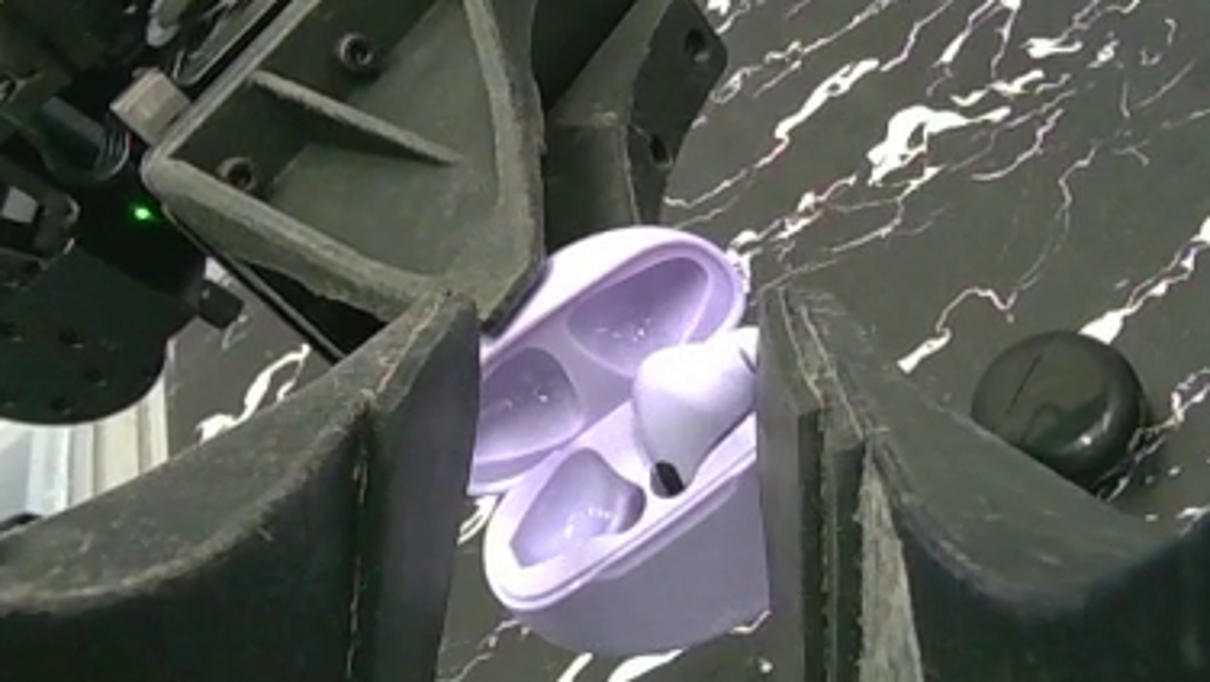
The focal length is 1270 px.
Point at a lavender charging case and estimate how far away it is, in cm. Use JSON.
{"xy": [613, 571], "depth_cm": 15.3}
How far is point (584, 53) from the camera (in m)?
0.255
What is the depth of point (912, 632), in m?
0.071
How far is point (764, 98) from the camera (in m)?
0.555
